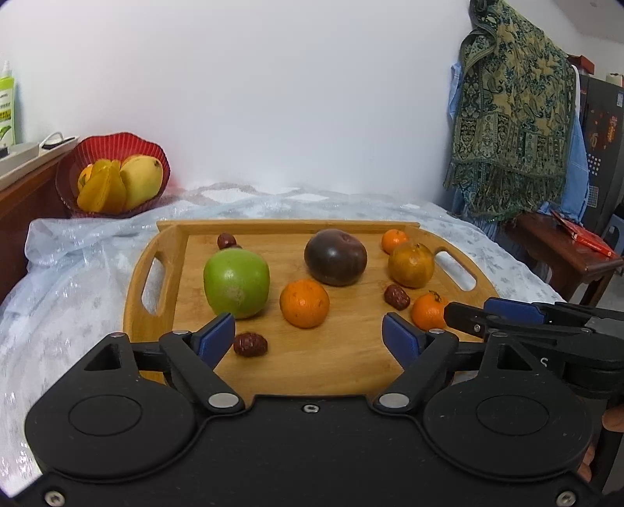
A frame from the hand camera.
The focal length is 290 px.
In this image, the depth of the red bowl at [89, 150] is roughly 419 mm.
When the patterned shawl at [511, 113] and the dark purple fruit at [335, 257] are compared by distance to the camera, the closer is the dark purple fruit.
A string stretched from the wooden tray at [171, 249] to the dark purple fruit at [335, 257] would measure 178 mm.
